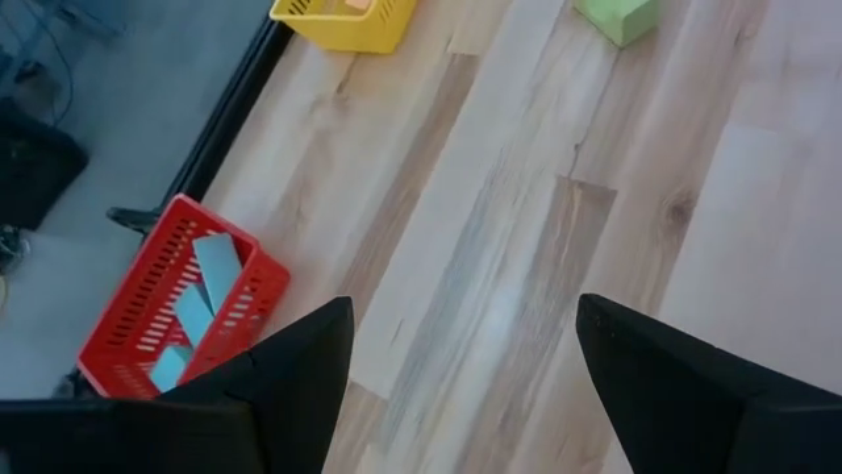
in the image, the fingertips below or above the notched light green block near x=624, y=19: Below
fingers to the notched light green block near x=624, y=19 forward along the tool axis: 21.6 cm
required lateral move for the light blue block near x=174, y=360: Left
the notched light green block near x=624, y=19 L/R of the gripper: Right
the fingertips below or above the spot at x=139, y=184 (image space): Below
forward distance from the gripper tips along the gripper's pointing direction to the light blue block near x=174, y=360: 17.8 cm
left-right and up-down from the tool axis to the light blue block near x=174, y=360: Left 20.4 cm, down 14.2 cm
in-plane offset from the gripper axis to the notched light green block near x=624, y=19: Right 12.0 cm, up 9.8 cm
